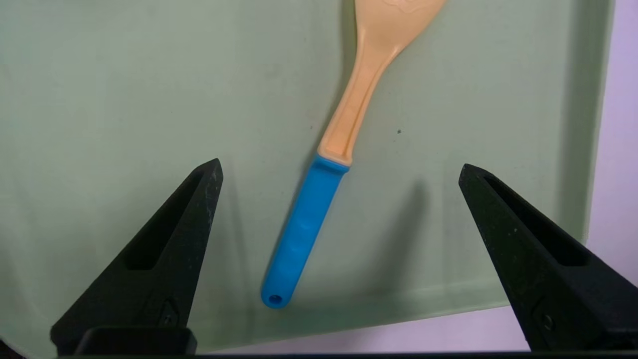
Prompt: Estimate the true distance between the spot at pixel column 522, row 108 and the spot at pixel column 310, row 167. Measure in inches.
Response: 4.0 inches.

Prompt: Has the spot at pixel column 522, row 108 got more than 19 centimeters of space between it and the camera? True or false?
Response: False.

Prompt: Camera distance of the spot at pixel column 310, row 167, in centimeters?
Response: 13.5 centimeters.

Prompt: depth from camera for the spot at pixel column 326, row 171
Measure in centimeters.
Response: 13.4 centimeters.

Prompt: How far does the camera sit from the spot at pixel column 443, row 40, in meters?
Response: 0.138 meters.

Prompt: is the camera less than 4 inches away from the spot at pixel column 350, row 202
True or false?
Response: False.

